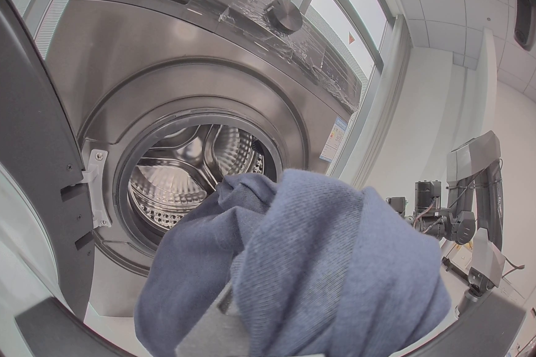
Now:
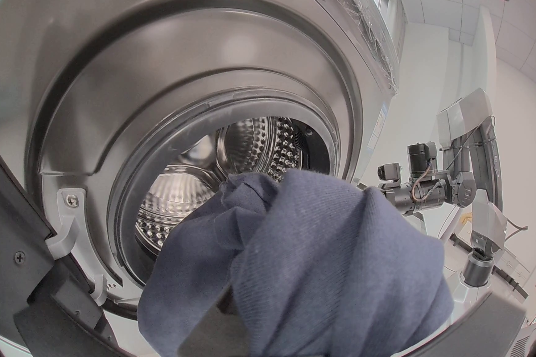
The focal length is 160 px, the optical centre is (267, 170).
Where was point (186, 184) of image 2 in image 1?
[178, 178]
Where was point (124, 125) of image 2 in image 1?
[135, 123]
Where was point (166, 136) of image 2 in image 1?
[154, 131]
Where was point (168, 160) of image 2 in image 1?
[154, 143]
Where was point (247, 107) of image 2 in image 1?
[198, 119]
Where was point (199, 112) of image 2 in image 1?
[171, 120]
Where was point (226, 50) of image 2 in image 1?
[188, 89]
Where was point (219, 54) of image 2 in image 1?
[184, 91]
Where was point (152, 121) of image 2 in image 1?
[148, 123]
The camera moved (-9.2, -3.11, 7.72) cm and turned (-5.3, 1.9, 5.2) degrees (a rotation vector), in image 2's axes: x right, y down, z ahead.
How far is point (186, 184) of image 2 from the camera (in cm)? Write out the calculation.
Same point in image 1: (178, 178)
Lens distortion: too large to triangulate
Estimated depth ≈ 42.9 cm
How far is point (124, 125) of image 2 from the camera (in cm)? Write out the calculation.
Same point in image 1: (135, 123)
Lens distortion: too large to triangulate
Estimated depth ≈ 7.5 cm
